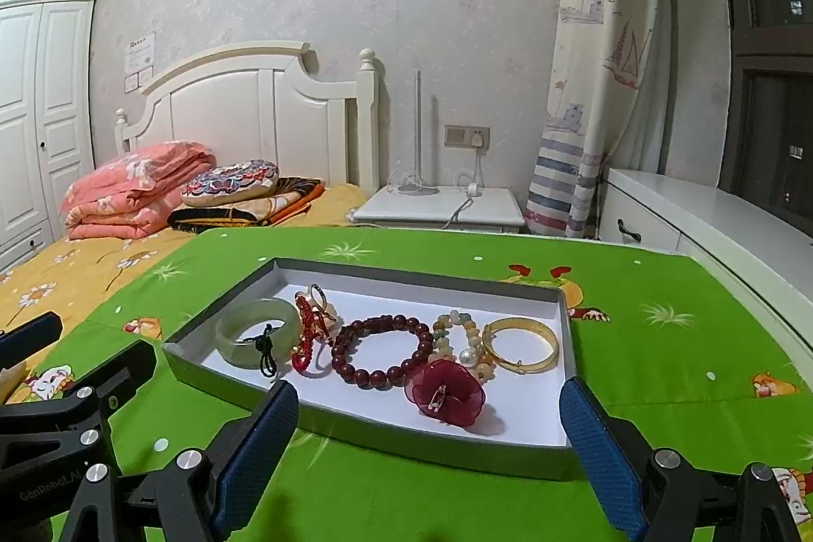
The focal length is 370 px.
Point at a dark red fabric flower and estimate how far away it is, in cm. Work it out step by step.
Location: (442, 387)
Endpoints: (406, 376), (483, 404)
Span in the image = √((483 - 406)² + (404 - 376)²) = 82 px
True span ≈ 4.9 cm
Depth = focal length × true span / span in the image = 370 × 4.9 / 82 = 22.1 cm
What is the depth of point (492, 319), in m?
0.315
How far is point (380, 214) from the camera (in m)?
1.116
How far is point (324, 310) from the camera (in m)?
0.299
